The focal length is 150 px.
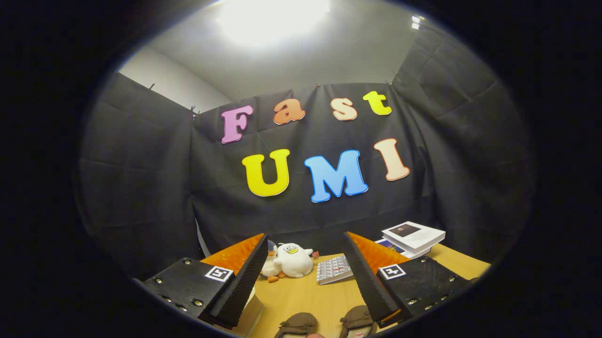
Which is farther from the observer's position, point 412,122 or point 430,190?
point 412,122

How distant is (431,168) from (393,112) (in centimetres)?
54.1

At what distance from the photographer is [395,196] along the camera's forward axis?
837 mm

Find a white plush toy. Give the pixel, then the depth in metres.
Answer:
(292, 259), 0.538 metres

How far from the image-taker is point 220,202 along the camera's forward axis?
3.153 feet

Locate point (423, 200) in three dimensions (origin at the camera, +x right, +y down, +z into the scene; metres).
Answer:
(0.759, 0.185, 0.758)

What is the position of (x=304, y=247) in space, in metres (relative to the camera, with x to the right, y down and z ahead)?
(0.000, 0.508, 0.851)

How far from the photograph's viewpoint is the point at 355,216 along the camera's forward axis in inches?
33.66

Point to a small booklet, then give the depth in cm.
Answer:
(334, 270), 47.9 cm

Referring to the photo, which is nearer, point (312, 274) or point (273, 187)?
point (312, 274)

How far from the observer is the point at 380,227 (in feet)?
2.68

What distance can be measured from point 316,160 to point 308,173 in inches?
4.17

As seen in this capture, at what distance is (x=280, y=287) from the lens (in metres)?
0.45

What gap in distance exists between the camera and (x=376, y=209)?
33.21 inches

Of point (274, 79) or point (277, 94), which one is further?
point (274, 79)

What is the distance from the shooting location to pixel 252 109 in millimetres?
1083

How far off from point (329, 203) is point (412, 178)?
0.58 m

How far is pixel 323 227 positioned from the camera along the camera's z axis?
86.6cm

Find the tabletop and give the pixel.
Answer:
(305, 293)

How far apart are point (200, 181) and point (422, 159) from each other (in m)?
1.57
